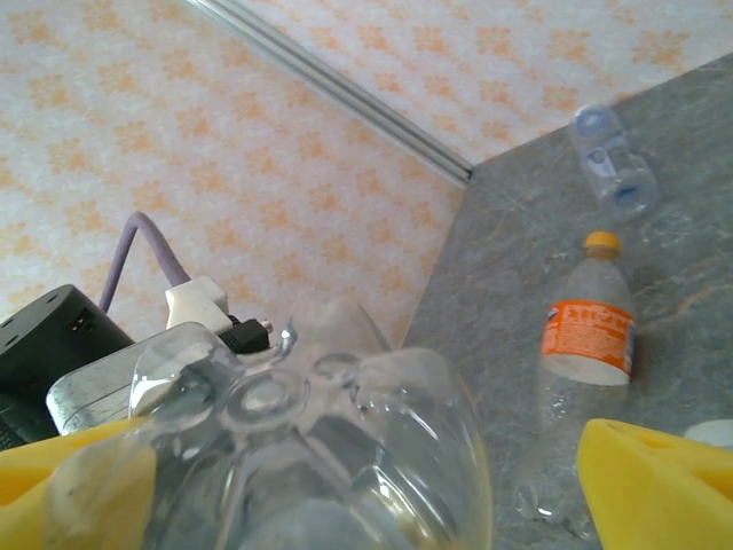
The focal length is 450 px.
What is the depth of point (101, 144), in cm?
66.6
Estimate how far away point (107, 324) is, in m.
0.19
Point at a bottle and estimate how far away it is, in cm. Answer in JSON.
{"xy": [584, 369], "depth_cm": 34.5}
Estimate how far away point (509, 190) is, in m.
0.69
